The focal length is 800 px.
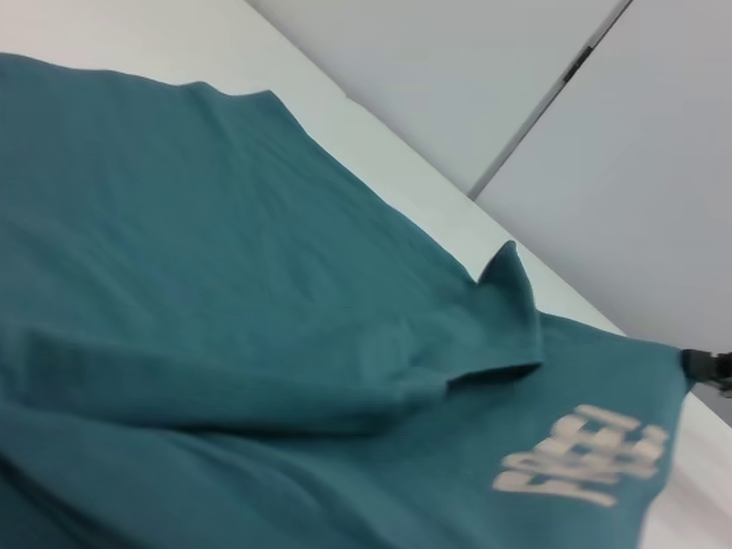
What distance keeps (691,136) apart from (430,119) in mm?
279

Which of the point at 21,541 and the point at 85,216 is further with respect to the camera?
the point at 85,216

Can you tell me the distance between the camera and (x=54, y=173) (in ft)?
1.336

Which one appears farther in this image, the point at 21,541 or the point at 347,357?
the point at 347,357

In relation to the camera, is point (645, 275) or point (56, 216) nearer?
point (56, 216)

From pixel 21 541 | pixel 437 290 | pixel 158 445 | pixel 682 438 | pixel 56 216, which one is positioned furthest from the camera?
pixel 682 438

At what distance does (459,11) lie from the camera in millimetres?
916

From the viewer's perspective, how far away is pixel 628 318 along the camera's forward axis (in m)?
0.873

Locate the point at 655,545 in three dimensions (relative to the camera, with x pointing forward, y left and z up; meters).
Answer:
(0.513, -0.181, -0.170)

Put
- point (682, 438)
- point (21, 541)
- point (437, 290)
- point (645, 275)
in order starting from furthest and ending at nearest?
point (645, 275) → point (682, 438) → point (437, 290) → point (21, 541)

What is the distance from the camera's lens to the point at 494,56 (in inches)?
35.60

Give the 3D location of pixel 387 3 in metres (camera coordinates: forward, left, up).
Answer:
(0.955, -0.024, 0.318)

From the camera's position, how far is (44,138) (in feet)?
1.408

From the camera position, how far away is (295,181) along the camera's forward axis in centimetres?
60.1

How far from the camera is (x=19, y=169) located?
39.0 centimetres

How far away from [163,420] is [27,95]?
0.795 ft

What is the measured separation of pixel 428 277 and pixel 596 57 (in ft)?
1.283

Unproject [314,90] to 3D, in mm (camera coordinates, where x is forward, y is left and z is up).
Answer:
(888, 57, 202)

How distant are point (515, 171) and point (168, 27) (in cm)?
40.1

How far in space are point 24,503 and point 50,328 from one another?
0.078 m

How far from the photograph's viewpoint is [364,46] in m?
0.974

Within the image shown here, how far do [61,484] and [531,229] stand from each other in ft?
2.369

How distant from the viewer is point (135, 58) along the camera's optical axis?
614 millimetres
